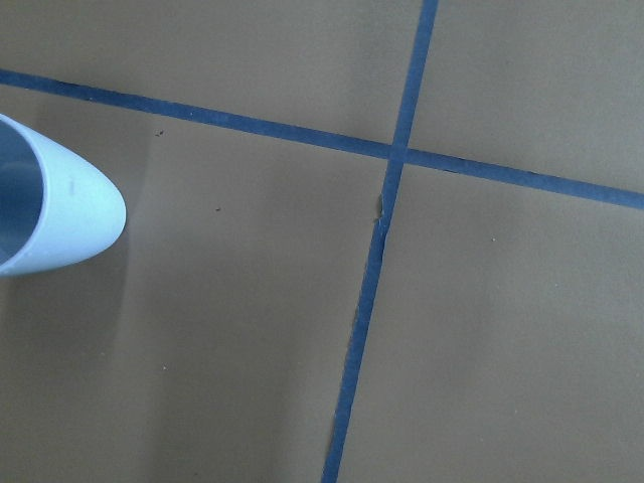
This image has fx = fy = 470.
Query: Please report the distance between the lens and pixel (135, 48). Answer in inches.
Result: 12.4
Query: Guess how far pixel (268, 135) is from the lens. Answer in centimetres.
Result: 30.9
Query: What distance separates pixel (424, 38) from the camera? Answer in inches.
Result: 12.1
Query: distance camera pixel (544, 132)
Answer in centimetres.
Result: 30.3
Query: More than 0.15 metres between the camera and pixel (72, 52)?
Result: Yes
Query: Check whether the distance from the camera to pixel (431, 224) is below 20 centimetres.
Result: No
